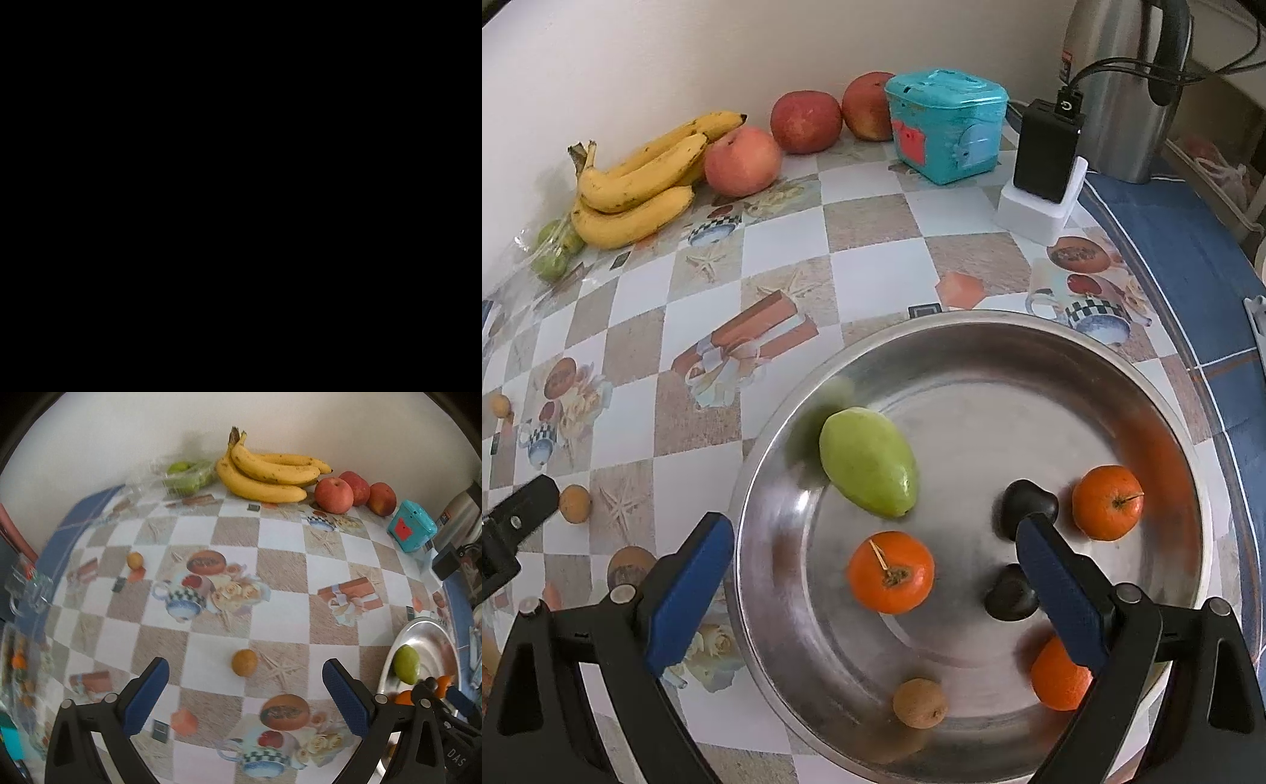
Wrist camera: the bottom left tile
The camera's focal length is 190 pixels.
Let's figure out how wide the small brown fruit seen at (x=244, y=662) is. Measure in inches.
~1.0 in
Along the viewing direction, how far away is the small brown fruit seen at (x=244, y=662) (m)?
~0.160 m
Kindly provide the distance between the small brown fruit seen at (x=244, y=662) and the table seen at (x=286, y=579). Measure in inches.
~4.5 in
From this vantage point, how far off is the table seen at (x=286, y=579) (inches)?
~8.6 in
